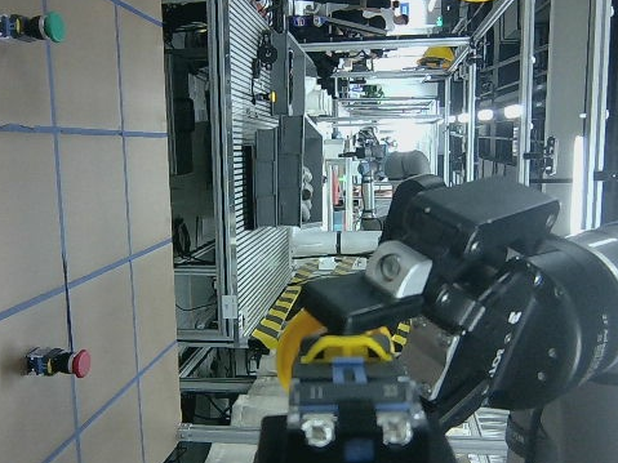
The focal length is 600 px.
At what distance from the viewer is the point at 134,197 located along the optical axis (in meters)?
1.17

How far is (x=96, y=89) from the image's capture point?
101.5 cm

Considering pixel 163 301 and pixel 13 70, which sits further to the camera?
pixel 163 301

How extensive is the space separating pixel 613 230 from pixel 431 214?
7.28 inches

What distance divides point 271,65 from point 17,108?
1.96 m

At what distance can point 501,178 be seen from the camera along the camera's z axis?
24.8cm

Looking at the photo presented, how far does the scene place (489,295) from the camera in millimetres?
229

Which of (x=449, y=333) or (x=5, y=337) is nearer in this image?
(x=449, y=333)

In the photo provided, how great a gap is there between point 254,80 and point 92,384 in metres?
1.62

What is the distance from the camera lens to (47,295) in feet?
2.85

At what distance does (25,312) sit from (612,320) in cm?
75.7

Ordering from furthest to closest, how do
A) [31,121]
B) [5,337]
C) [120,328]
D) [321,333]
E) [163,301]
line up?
[163,301] > [120,328] > [31,121] > [5,337] > [321,333]

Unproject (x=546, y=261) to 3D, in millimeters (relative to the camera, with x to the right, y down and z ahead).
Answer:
(103, 13, 262)

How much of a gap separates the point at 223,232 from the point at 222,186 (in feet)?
0.53

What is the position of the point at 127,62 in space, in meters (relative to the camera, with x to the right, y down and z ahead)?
(-0.345, -0.321, 1.134)

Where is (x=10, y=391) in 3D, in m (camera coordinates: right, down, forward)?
(-0.392, 0.211, 0.781)

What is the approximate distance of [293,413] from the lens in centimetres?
12.8

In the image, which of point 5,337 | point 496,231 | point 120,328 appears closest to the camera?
point 496,231

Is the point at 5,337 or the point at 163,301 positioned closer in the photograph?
the point at 5,337

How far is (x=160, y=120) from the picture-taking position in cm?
131.2

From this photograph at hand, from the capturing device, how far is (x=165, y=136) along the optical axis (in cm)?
134.2

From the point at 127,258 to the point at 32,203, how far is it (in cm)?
32.5

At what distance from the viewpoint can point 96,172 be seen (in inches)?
40.03
